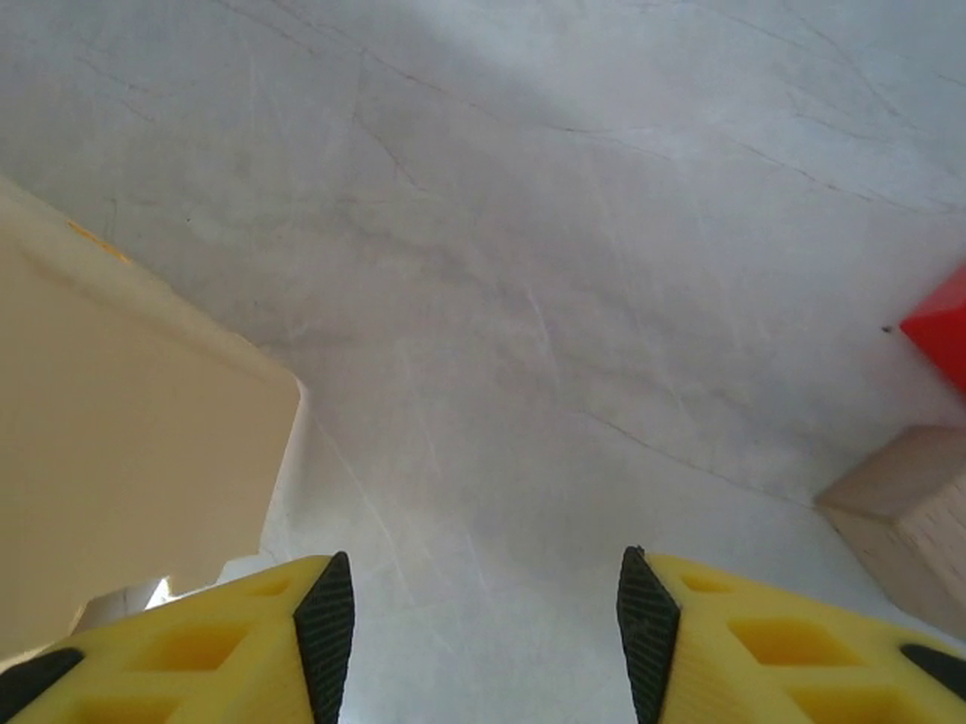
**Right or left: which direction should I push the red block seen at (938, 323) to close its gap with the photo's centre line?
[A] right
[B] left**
B

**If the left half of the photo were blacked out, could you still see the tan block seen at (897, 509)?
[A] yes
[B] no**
A

